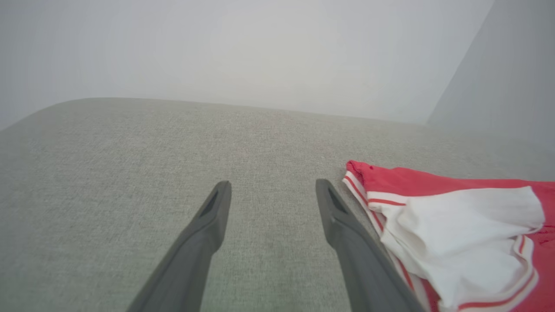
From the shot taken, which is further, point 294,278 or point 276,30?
point 276,30

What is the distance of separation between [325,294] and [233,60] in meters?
0.541

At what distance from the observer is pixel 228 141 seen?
0.273m

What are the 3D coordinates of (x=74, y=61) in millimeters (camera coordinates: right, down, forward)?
(-494, -249, 484)

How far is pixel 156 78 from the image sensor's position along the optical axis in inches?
20.94

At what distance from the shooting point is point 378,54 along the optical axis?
55.6 centimetres

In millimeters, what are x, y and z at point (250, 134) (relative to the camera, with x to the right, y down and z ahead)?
(-39, -42, 294)

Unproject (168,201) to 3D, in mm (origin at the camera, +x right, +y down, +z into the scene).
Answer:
(-100, 34, 189)

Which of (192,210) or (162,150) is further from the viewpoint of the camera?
(162,150)

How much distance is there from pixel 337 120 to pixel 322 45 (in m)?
0.273

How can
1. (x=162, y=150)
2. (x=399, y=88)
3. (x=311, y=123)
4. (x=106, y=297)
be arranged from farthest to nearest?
(x=399, y=88) → (x=311, y=123) → (x=162, y=150) → (x=106, y=297)

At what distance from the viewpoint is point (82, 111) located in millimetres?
317

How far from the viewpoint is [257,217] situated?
0.186 m

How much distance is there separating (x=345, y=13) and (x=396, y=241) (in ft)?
1.744

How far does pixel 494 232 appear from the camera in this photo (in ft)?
0.563

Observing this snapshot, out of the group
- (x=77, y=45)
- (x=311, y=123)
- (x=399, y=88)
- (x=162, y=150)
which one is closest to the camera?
(x=162, y=150)

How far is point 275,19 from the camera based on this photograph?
1.602 ft

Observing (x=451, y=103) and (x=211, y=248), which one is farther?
(x=451, y=103)

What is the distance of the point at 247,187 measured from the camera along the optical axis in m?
0.212

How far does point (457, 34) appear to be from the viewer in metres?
0.538

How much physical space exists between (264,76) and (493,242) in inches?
21.18

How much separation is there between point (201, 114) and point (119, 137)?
0.386ft

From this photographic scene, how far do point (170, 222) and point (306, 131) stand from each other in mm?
222
